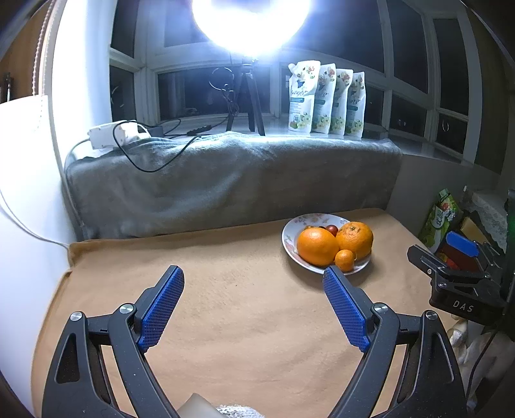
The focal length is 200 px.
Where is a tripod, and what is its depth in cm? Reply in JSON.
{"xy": [245, 74], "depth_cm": 37.7}
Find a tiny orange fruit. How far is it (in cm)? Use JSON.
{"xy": [344, 260], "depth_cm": 28.3}
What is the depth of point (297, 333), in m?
0.229
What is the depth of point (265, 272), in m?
0.331
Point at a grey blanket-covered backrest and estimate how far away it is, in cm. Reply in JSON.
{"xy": [229, 179], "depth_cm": 35.4}
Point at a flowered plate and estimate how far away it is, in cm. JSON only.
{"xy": [297, 224], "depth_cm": 41.0}
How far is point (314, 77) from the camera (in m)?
0.429
